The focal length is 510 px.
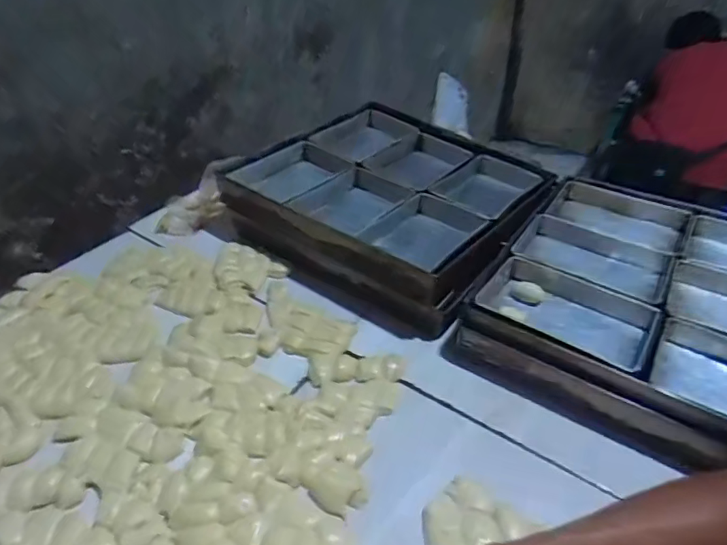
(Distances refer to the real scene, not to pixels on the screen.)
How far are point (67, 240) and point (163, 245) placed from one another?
1.522ft

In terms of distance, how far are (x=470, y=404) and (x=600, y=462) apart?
16.6 cm

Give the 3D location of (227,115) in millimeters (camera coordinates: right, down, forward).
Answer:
(-430, -496, 1611)

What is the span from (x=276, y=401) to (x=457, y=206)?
47.0 cm

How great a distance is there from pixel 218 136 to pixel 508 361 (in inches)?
49.13

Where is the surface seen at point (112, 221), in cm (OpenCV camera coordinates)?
(-66.3, -13.6, 135.1)

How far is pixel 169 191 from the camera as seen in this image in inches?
57.72

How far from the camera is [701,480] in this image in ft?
1.308

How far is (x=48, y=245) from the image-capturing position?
1211 millimetres

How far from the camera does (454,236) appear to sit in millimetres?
912

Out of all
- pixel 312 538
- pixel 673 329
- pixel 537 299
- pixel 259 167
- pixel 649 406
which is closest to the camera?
pixel 312 538

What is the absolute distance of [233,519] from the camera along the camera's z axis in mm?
541

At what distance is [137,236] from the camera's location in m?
0.960

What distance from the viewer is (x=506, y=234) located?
0.895 metres

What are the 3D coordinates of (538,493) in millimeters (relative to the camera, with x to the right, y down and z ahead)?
(200, 253, 584)

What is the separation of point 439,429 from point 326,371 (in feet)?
0.560

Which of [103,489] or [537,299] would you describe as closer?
[103,489]

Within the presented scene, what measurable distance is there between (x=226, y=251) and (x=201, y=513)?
444mm

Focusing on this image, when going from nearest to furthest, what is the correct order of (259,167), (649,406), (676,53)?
(649,406) < (259,167) < (676,53)

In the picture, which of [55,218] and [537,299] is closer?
[537,299]

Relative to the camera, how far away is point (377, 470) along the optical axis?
0.601 meters

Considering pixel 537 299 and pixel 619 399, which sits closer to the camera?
pixel 619 399

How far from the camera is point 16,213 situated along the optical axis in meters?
1.135
